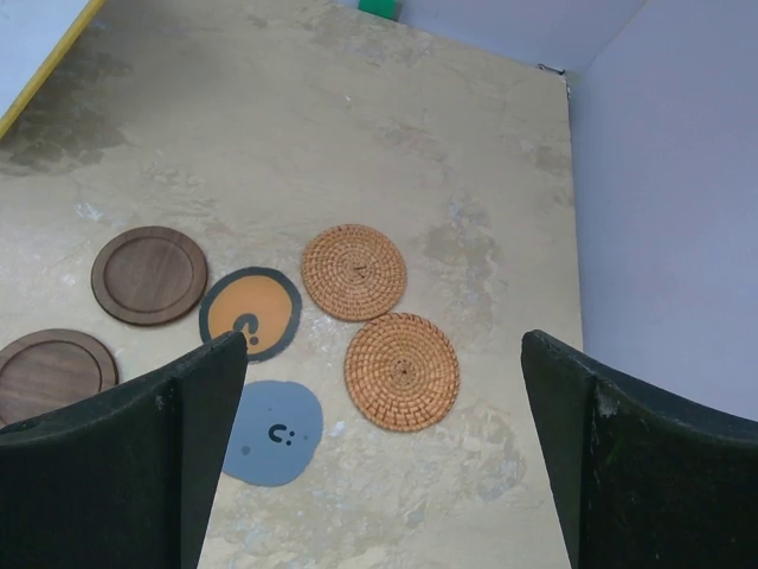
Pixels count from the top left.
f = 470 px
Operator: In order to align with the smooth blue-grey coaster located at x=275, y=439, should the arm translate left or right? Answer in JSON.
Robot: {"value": "left"}
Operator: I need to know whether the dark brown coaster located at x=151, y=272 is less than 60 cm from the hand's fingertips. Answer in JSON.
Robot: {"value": true}
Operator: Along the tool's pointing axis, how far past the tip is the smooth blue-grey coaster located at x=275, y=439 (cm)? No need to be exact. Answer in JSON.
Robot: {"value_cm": 6}
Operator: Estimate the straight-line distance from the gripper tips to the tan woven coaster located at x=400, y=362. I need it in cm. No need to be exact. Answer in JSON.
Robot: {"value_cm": 28}
